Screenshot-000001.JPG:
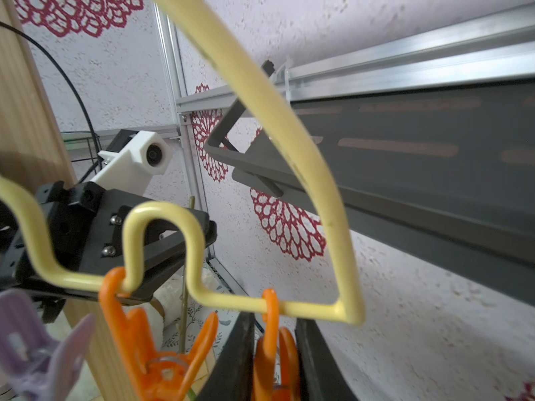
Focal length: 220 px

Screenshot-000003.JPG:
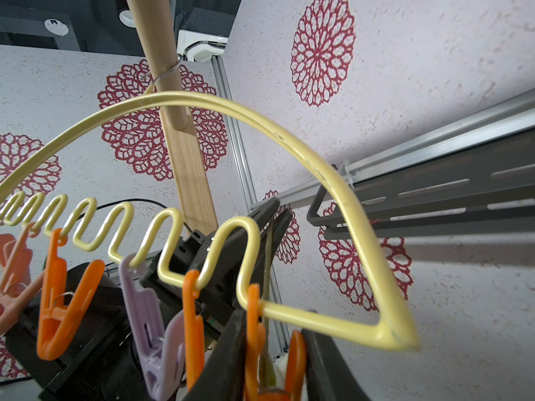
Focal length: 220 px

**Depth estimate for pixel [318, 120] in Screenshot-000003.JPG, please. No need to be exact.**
45 centimetres

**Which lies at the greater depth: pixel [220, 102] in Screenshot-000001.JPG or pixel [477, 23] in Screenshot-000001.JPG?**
Pixel [220, 102] in Screenshot-000001.JPG

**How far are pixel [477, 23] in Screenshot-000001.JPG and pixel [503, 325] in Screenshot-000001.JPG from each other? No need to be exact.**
20 centimetres

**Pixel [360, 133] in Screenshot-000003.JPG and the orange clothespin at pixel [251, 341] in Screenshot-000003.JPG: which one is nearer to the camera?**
The orange clothespin at pixel [251, 341] in Screenshot-000003.JPG

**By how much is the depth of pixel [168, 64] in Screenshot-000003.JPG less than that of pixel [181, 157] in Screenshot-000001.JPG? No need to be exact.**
43 centimetres

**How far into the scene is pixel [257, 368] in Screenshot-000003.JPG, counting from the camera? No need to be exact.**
9 centimetres

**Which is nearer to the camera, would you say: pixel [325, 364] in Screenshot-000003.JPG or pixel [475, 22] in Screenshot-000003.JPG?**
Pixel [325, 364] in Screenshot-000003.JPG

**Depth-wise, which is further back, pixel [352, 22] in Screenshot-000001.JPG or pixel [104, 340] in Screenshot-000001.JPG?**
Pixel [104, 340] in Screenshot-000001.JPG

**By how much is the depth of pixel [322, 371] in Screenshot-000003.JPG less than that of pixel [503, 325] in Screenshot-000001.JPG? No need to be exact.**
10 centimetres

